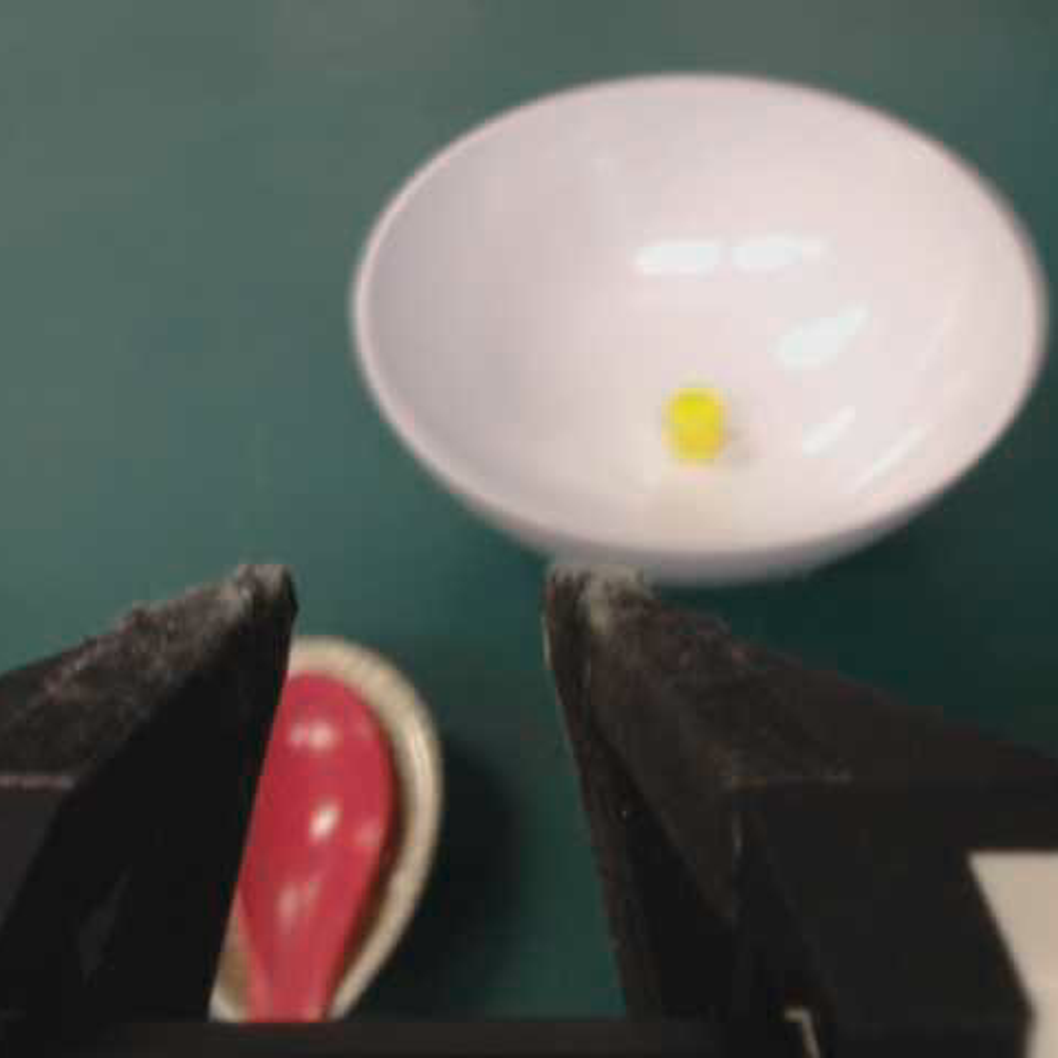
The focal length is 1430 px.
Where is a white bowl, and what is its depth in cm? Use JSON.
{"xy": [697, 320], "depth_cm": 38.8}
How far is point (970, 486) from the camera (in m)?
0.37
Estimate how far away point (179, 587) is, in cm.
37.1
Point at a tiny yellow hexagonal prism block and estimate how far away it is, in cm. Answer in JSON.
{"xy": [693, 422], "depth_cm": 35.8}
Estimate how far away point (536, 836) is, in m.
0.32
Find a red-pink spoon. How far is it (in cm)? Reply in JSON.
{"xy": [311, 838], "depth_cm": 29.8}
